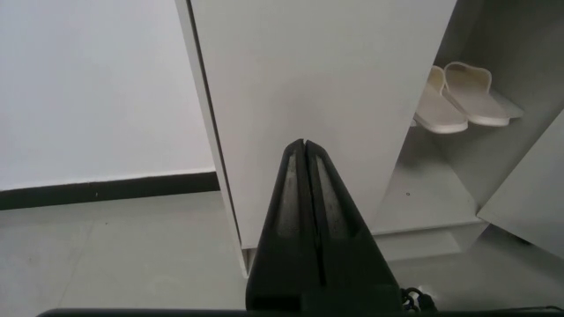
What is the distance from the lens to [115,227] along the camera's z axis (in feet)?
2.489

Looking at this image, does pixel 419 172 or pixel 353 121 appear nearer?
pixel 353 121

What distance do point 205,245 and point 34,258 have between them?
0.415m

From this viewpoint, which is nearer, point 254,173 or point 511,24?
point 254,173

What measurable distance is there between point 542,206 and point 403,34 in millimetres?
438

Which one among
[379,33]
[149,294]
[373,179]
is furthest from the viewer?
[149,294]

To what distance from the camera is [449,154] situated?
69.4 centimetres

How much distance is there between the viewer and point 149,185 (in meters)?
0.792

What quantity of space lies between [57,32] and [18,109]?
220 millimetres

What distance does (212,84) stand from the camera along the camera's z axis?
297 mm

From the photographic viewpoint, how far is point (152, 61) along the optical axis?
1.871 feet

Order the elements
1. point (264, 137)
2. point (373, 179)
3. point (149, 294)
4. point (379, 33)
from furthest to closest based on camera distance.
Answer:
point (149, 294) → point (373, 179) → point (264, 137) → point (379, 33)

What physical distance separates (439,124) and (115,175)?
75.9 cm

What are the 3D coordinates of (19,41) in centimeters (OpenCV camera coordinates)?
(-47.3, -21.9, 52.4)

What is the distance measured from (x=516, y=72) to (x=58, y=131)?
930mm

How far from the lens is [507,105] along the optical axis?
49.1cm

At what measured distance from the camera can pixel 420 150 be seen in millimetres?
729

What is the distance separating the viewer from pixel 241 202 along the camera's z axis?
0.437 m

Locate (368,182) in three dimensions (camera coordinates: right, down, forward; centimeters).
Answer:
(13.8, 3.2, 45.2)

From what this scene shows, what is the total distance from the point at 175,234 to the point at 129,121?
0.300m

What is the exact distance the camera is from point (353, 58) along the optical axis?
0.989 ft

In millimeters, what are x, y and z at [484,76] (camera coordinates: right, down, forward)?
(359, -152, 505)

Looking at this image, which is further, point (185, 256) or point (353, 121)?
point (185, 256)
